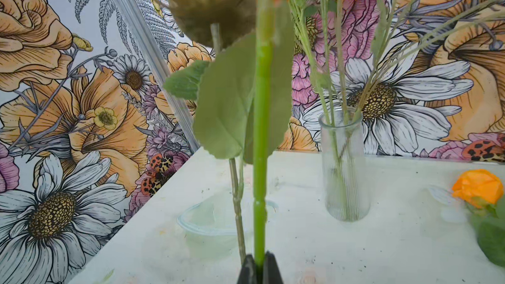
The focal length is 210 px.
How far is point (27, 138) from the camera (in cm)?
46.1
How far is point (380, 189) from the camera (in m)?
0.449
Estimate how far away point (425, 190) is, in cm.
41.8
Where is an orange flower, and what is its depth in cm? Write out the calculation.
Pixel: (479, 186)
Edge pixels: (471, 204), (487, 171)
Span in the image = sqrt((487 - 471)^2 + (204 - 171)^2) = 37 px
Actual span ≈ 5.9 cm
Distance from the camera = focal length * actual span / span in the image = 210 * 5.9 / 37 = 33.5 cm
